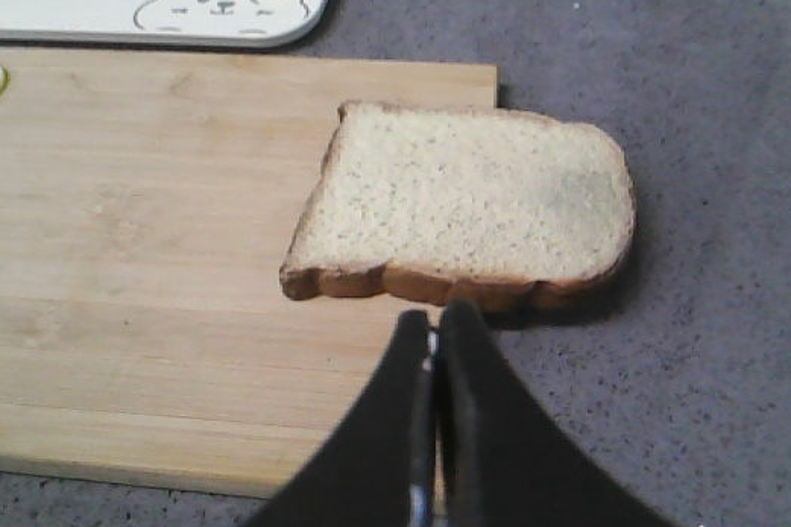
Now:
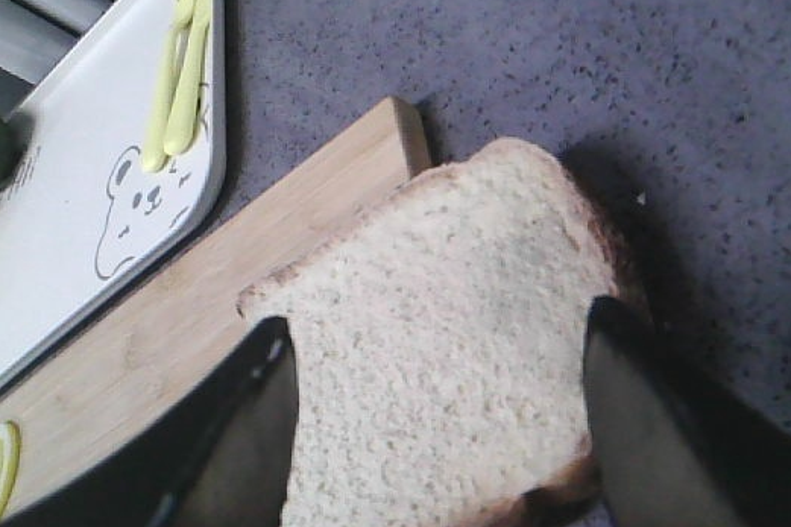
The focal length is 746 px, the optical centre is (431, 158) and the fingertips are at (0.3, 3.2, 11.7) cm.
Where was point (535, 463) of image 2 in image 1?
[550, 271]
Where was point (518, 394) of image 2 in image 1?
[550, 239]
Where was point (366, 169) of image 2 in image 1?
[460, 92]
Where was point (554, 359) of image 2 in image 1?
[580, 235]
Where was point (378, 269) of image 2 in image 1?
[473, 141]
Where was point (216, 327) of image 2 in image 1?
[283, 112]
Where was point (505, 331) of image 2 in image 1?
[554, 210]
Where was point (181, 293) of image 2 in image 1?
[252, 76]
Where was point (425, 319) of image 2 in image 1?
[499, 180]
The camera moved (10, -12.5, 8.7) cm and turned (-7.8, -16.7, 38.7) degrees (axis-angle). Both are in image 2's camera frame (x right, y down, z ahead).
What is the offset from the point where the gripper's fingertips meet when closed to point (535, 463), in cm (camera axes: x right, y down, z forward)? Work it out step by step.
In image 1: (550, 271)
Lens distortion: small
Corrected for the turn = (550, 271) rotated by (7.8, 16.7, -38.7) degrees = (790, -3)
Shift in y = -3 - 463 = -466 px
Pixels from centre = -3 - 158 = -161 px
Depth = (focal length * move down - pixels from centre * move ahead) / shift = (746 * (-12.5) - (-161) * 8.7) / (-466) = (-9325 - (-1400.7)) / (-466) = -7924.3 / (-466) = 17.0 cm
Right of the camera = (x - centre x) * depth / focal length = (535 - 431) * 17.0 / 746 = 2.4 cm
Down from the camera = (y - centre y) * depth / focal length = (463 - 158) * 17.0 / 746 = 7.0 cm
Offset = (right, down, depth) - fingertips = (2.4, 7.0, 17.0) - (0.3, 3.2, 11.7) = (2.1, 3.8, 5.3) cm
Between the fingers? no
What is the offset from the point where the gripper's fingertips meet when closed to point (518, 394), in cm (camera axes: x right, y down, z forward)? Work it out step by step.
In image 1: (550, 239)
Lens distortion: small
Corrected for the turn = (550, 239) rotated by (7.8, 16.7, -38.7) degrees = (768, -31)
Shift in y = -31 - 394 = -425 px
Pixels from centre = -31 - 158 = -189 px
Depth = (focal length * move down - pixels from centre * move ahead) / shift = (746 * (-12.5) - (-189) * 8.7) / (-425) = (-9325 - (-1644.3)) / (-425) = -7680.7 / (-425) = 18.1 cm
Right of the camera = (x - centre x) * depth / focal length = (518 - 431) * 18.1 / 746 = 2.1 cm
Down from the camera = (y - centre y) * depth / focal length = (394 - 158) * 18.1 / 746 = 5.7 cm
Offset = (right, down, depth) - fingertips = (2.1, 5.7, 18.1) - (0.3, 3.2, 11.7) = (1.8, 2.5, 6.4) cm
Between the fingers? no
